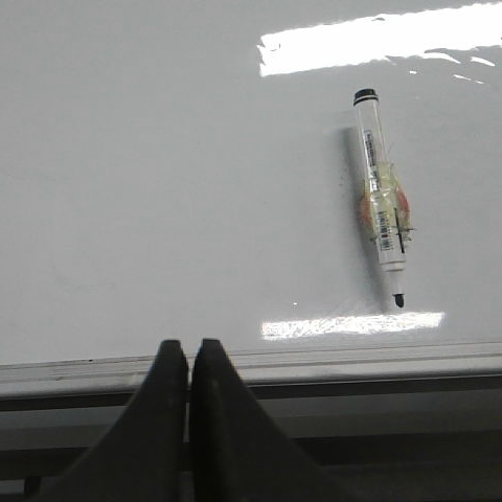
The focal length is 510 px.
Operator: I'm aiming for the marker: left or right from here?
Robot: Right
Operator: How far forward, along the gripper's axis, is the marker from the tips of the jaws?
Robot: 19.4 centimetres
